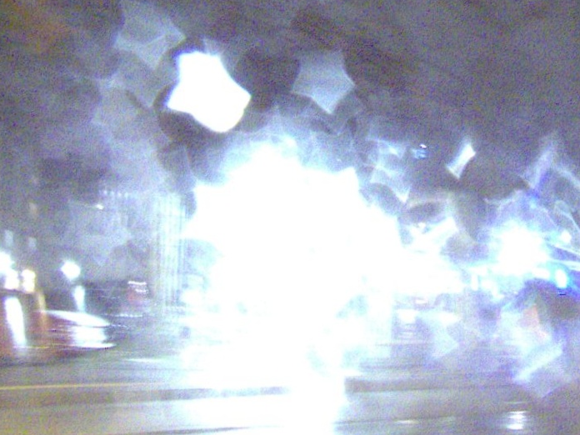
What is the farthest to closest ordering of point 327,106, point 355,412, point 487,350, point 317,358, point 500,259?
point 500,259 → point 327,106 → point 487,350 → point 317,358 → point 355,412

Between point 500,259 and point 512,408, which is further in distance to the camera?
point 500,259

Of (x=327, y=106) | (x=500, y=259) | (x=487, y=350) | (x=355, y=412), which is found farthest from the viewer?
(x=500, y=259)

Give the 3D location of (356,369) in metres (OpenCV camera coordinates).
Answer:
(1.16, 2.52, 13.97)

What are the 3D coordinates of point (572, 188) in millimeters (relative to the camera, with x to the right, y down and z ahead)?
(8058, -810, 22762)

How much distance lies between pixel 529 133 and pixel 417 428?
23.5ft

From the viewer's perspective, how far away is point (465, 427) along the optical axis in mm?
19829

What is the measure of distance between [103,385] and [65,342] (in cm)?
445

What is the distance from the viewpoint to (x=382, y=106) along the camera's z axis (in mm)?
28440

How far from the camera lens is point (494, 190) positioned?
20028 millimetres

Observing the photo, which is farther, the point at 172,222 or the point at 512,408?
the point at 172,222

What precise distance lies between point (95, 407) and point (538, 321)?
2715 centimetres

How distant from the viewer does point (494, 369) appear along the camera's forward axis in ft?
49.2

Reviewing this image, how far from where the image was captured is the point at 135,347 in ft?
55.6

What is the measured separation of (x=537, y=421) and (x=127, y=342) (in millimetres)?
11841

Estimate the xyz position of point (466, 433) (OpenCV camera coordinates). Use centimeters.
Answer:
(440, 517, 1988)

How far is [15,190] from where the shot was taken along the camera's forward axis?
73.4 meters

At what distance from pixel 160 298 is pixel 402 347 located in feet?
17.2

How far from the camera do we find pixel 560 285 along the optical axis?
36.0 metres

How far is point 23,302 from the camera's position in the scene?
627 inches

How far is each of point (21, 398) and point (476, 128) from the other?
45.4 feet

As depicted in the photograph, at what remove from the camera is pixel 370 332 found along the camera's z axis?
16.6m

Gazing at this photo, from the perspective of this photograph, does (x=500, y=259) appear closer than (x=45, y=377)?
No
